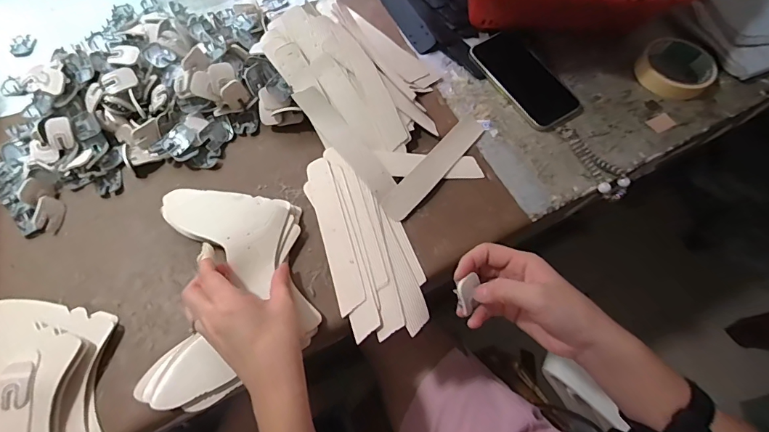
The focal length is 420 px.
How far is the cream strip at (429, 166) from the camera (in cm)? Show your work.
Opposite edges: (477, 120), (387, 215)
True span: about 16.5 cm
Span in pixels = sqrt((477 - 387)^2 + (215 - 120)^2) = 131 px
Depth = focal length * true span / span in pixels = 420 * 16.5 / 131 = 52.9 cm
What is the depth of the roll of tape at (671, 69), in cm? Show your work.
Opposite edges: (634, 69), (718, 69)
True span: about 11.8 cm
Span in pixels = 718 - 634 = 84 px
Depth = focal length * true span / span in pixels = 420 * 11.8 / 84 = 59.0 cm
